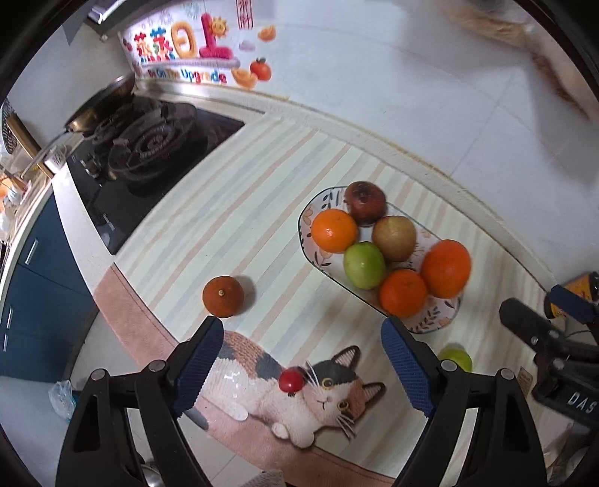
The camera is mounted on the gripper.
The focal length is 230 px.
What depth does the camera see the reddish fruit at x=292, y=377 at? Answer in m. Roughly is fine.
About 0.25 metres from the camera.
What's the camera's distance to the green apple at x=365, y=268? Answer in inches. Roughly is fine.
About 11 inches.
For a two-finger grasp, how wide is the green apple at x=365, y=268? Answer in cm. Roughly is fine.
It measures about 5 centimetres.
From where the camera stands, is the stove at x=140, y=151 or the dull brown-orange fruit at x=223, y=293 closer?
Looks like the dull brown-orange fruit.
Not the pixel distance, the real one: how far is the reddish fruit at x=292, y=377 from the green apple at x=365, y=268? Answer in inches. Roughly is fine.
Approximately 6 inches.
